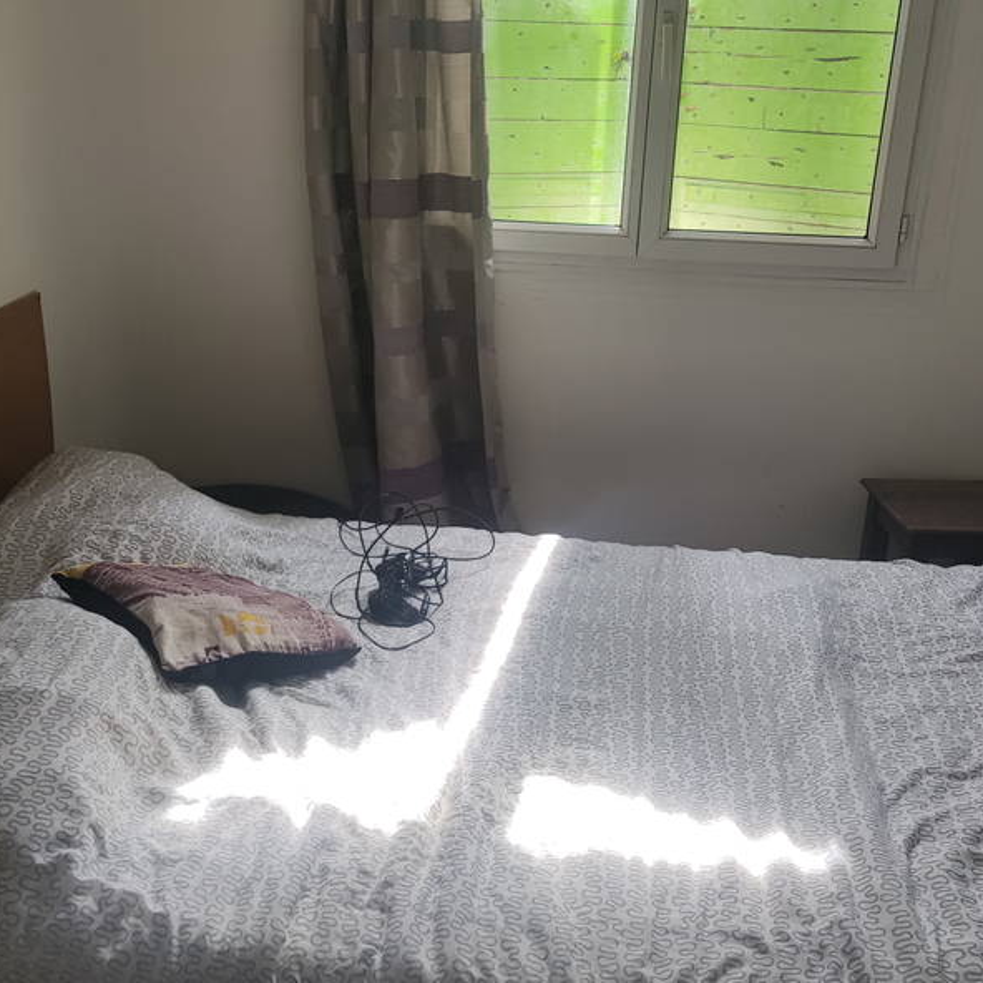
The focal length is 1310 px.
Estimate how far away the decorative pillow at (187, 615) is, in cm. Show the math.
Edge pixels: (73, 603), (343, 622)
Real size ≈ 46.0 cm
Size in pixels = √((343 − 73)² + (622 − 603)²) = 271 px
Distance = focal length × real size ÷ size in pixels = 1310 × 46.0 ÷ 271 = 222.4 cm
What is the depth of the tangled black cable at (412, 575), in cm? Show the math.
Edge pixels: (339, 542), (497, 542)
Real size ≈ 29.3 cm
Size in pixels = 497 − 339 = 158 px
Distance = focal length × real size ÷ size in pixels = 1310 × 29.3 ÷ 158 = 242.9 cm
